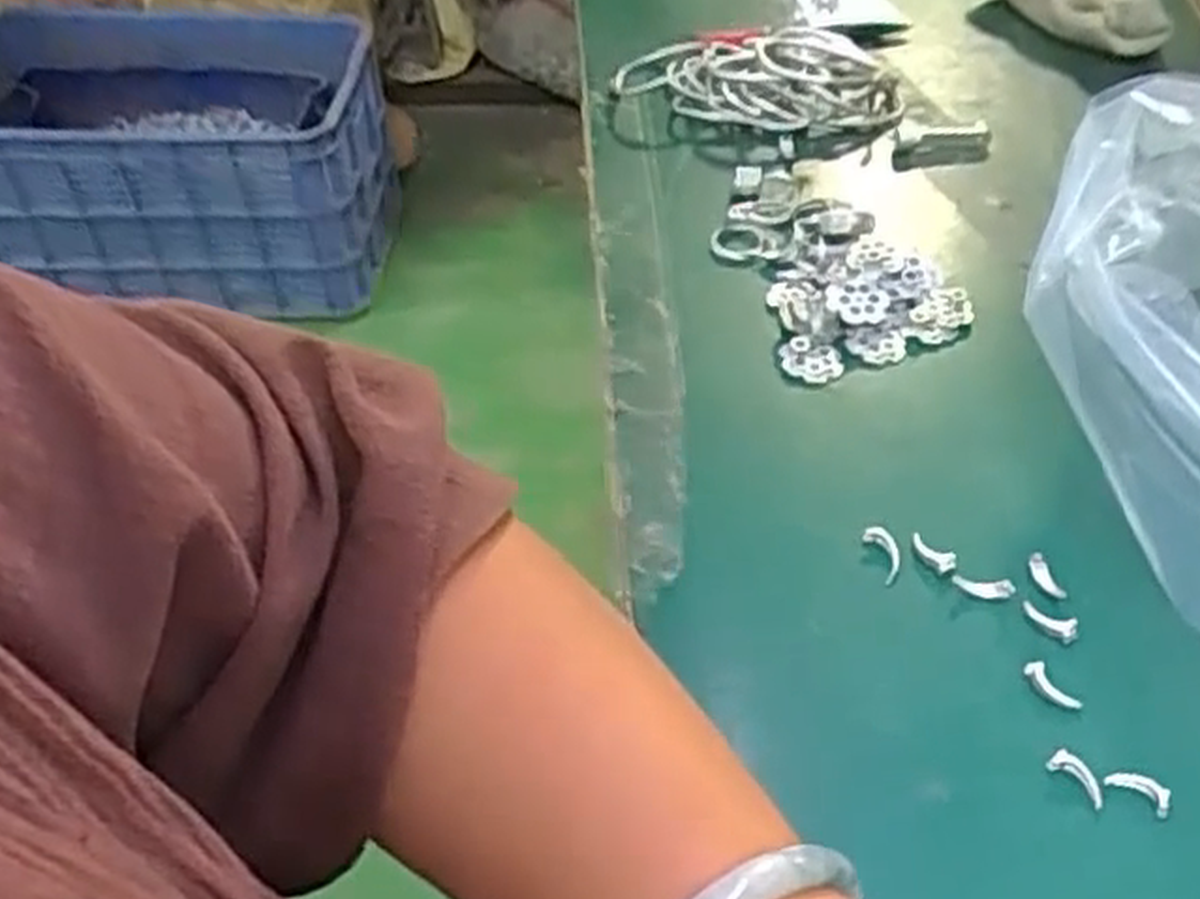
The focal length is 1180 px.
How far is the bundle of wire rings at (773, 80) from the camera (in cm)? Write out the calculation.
Endpoints: (608, 87), (901, 87)
Real size ≈ 15.8 cm
Apparent size = 901 - 608 = 293 px
Depth = focal length · real size / apparent size = 1180 · 15.8 / 293 = 63.6 cm
